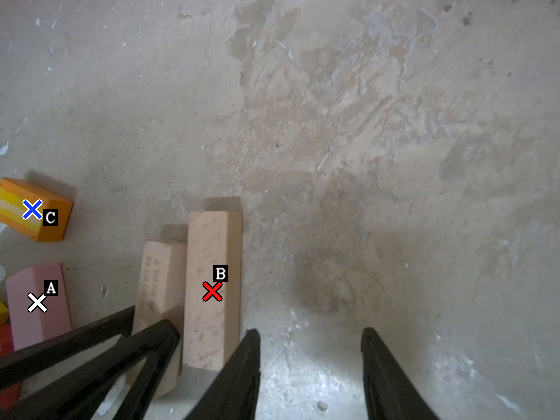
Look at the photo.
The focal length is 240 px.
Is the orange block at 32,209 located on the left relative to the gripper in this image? Yes
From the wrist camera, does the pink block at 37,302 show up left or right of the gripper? left
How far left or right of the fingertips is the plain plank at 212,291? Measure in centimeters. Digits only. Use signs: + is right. -4.9
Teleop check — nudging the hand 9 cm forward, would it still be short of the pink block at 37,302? No
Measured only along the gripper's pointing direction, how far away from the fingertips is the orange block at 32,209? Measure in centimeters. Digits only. 8.4
